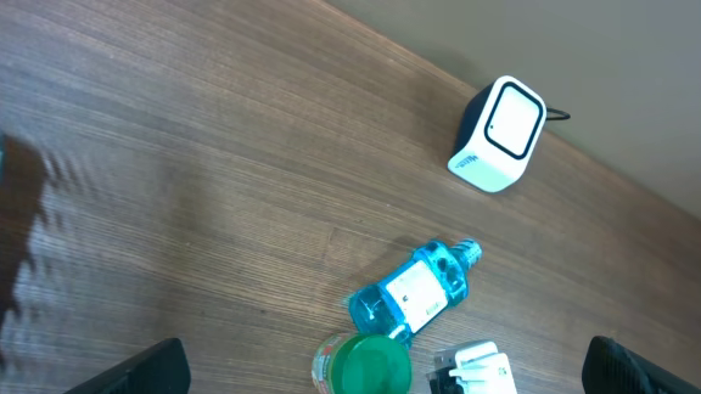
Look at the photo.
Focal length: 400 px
[request] How far apart are the fingertips and the blue mouthwash bottle? Roughly is fine. Tell me briefly.
[reply] Estimated at 31 cm.
